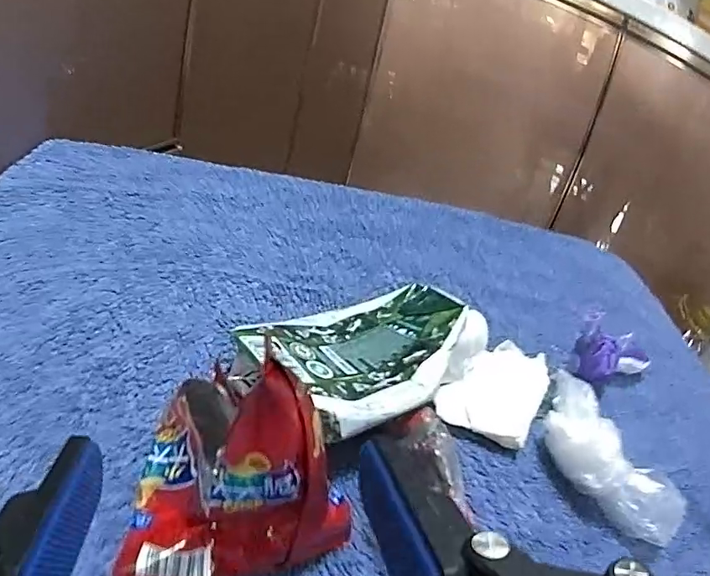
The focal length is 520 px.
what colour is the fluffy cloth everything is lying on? the fluffy cloth is blue.
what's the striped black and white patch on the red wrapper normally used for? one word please scanning
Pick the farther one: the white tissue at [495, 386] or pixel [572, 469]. white tissue at [495, 386]
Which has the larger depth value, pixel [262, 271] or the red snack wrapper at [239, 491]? pixel [262, 271]
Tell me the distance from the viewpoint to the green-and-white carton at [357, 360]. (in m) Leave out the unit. 0.233
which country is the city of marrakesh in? marrakesh is in morocco.
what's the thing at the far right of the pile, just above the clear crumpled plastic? a crumpled purple wrapper
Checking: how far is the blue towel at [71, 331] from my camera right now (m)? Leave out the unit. 0.213
